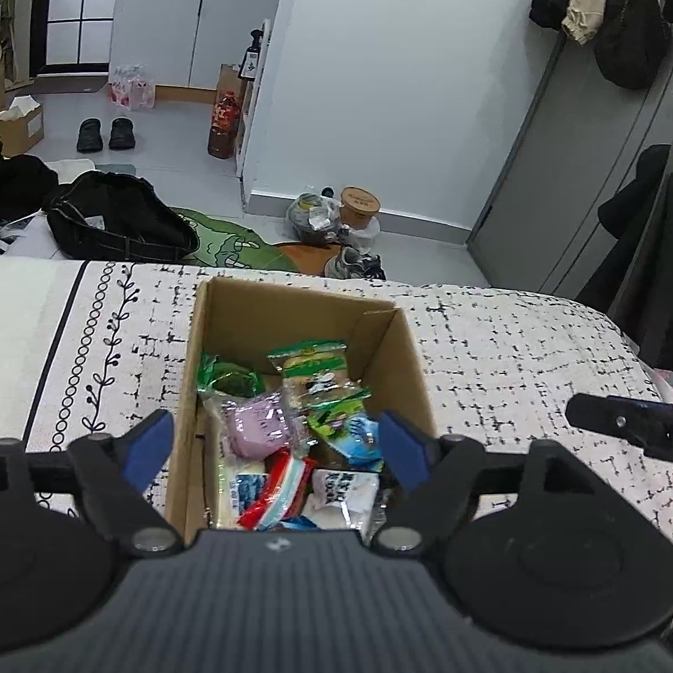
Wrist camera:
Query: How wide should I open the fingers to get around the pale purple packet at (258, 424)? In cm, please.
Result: I'd estimate 3.9 centimetres.
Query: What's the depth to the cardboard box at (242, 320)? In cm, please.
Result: 32.3 centimetres or so.
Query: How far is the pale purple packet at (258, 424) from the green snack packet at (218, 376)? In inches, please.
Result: I get 2.6 inches.
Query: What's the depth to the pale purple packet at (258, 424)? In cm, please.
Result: It's roughly 25.8 centimetres from the lens.
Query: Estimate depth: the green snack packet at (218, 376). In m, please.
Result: I'd say 0.312 metres.
